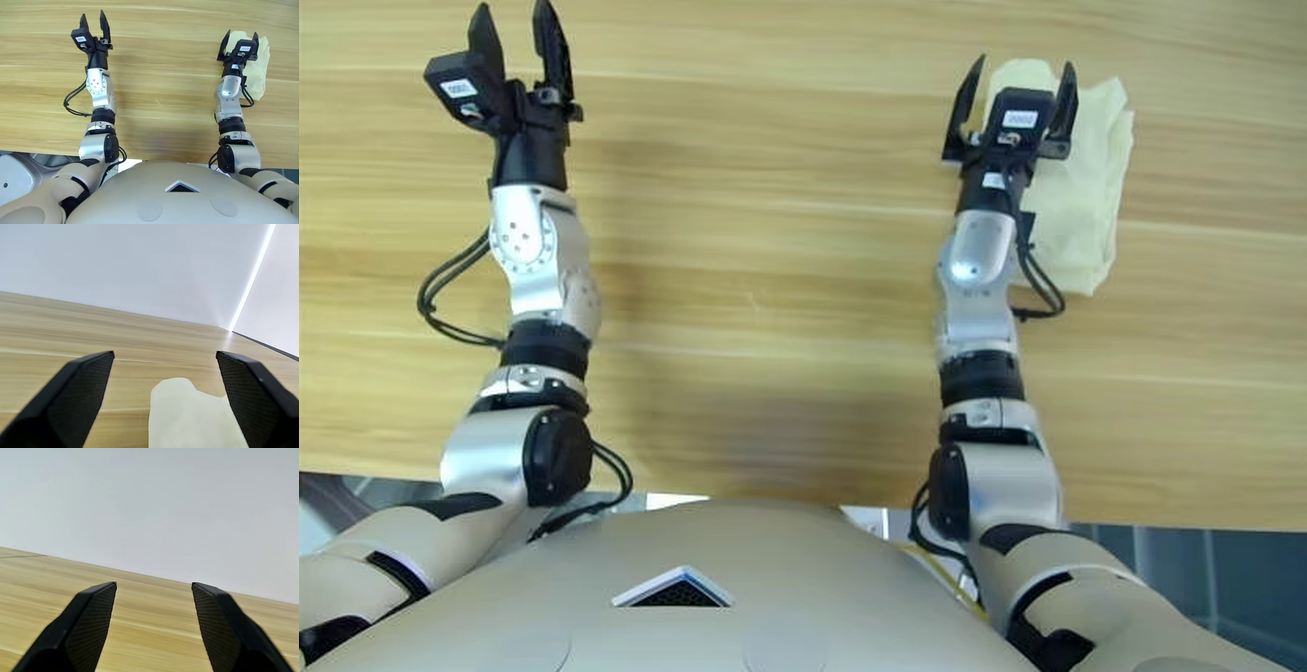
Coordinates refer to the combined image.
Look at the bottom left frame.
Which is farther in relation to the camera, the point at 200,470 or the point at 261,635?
the point at 200,470

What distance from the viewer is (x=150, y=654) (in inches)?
8.37

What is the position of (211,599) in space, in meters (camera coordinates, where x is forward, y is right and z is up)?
(0.071, 0.030, -0.015)

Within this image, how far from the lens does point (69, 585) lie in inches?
15.42

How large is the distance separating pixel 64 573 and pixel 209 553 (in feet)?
1.673

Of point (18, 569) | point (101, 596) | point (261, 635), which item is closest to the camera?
point (261, 635)

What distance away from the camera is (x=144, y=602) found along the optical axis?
370mm

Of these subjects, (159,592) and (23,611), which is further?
(159,592)

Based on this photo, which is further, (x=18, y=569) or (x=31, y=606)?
(x=18, y=569)

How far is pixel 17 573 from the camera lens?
0.389 meters

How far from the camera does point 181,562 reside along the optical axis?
0.551 meters

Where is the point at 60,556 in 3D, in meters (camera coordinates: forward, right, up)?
(0.565, -0.362, 0.050)

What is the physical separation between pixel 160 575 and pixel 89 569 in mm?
276

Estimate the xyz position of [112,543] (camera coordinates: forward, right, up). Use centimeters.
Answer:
(54.0, -15.0, 9.8)

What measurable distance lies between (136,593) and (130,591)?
2.4cm

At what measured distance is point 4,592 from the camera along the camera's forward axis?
0.290 metres

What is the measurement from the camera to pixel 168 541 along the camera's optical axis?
1.728 feet

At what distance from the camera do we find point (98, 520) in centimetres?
51.8

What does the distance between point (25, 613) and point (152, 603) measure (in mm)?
257

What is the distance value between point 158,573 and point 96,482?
1.278ft

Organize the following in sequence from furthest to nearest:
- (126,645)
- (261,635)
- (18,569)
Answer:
(18,569) → (126,645) → (261,635)

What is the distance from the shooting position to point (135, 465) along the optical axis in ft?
1.514

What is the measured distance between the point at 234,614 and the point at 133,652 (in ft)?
0.645
